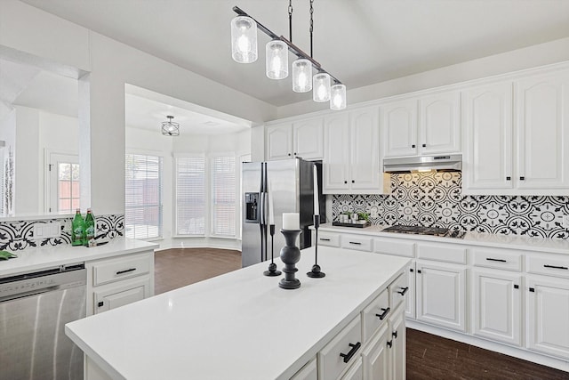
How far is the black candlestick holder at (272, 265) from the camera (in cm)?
151.4
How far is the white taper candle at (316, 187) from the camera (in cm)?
148.3
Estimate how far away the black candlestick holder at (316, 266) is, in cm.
148.1
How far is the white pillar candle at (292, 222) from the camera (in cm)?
131.4
